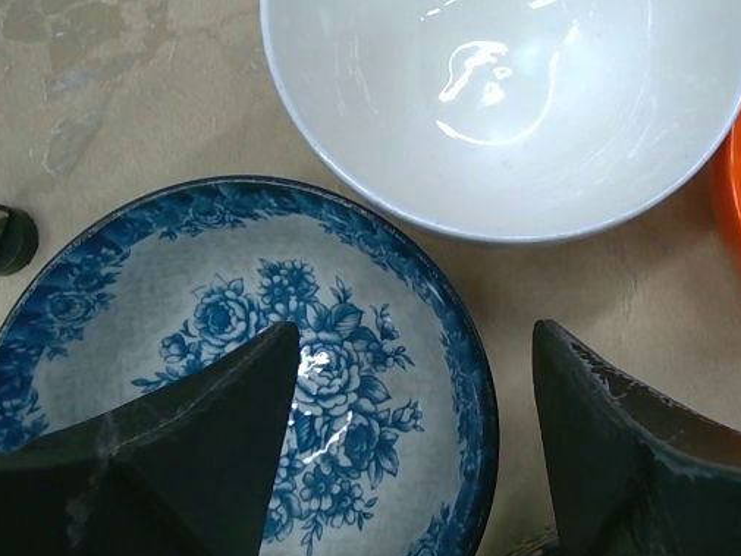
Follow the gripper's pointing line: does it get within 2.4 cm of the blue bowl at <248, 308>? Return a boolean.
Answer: False
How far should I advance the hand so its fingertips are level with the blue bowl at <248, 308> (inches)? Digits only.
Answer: 0.7
